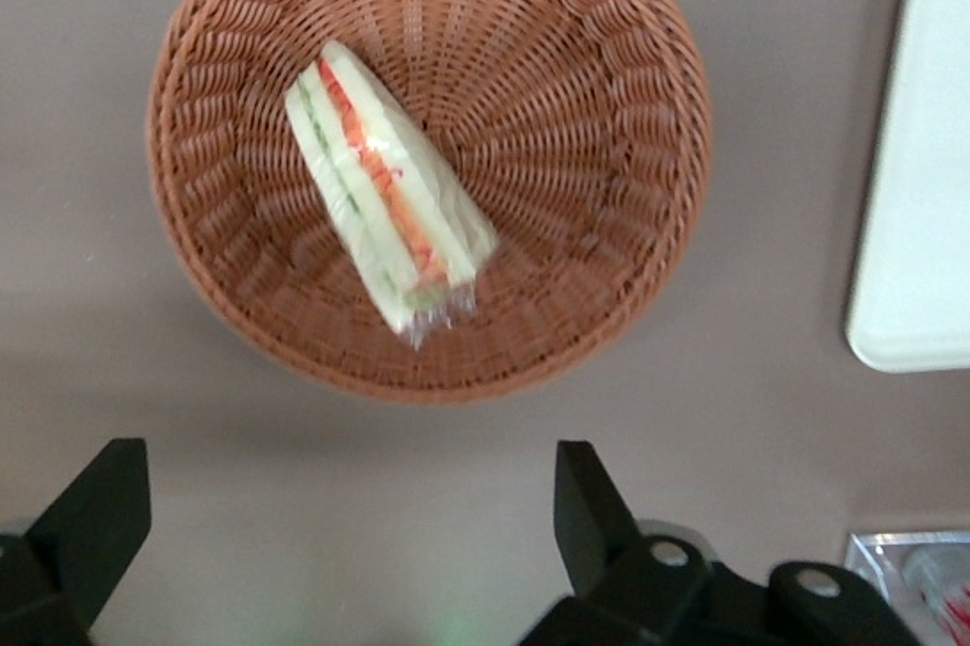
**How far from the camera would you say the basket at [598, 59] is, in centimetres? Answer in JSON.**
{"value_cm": 37.7}

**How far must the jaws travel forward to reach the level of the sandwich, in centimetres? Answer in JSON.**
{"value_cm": 16.9}

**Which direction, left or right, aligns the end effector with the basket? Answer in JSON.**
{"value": "right"}

